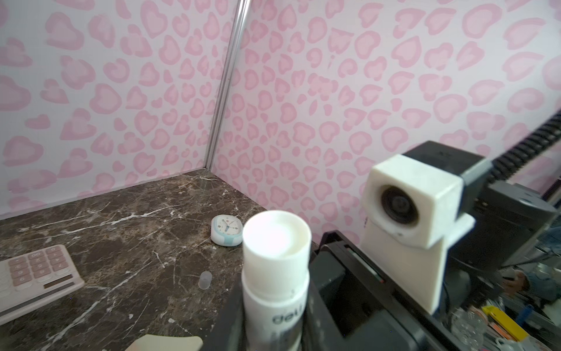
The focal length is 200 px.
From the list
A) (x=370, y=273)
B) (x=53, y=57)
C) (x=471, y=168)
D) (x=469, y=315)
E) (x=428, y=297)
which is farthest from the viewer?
(x=469, y=315)

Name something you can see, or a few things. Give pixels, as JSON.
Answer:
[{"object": "small clear cap", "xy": [206, 278]}]

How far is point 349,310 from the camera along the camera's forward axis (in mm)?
132

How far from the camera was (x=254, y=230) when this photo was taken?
67 mm

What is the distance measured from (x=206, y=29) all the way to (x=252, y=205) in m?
0.599

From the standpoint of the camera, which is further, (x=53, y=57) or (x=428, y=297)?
(x=53, y=57)

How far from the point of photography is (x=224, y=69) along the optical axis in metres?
0.793

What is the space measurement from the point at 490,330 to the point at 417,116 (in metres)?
0.684

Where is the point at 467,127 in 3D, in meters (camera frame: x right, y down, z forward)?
(0.533, -0.120, 0.536)

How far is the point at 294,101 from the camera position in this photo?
2.396 ft

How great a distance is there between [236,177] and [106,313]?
0.618 meters

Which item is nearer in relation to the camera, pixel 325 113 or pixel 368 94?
pixel 368 94

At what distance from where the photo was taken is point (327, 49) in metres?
0.650

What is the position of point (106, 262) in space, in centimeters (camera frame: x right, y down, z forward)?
(-34.8, 17.0, 41.0)

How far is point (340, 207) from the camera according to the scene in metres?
0.725

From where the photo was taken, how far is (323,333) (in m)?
0.062

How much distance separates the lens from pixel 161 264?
0.448m

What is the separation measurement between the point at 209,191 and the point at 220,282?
0.363 m
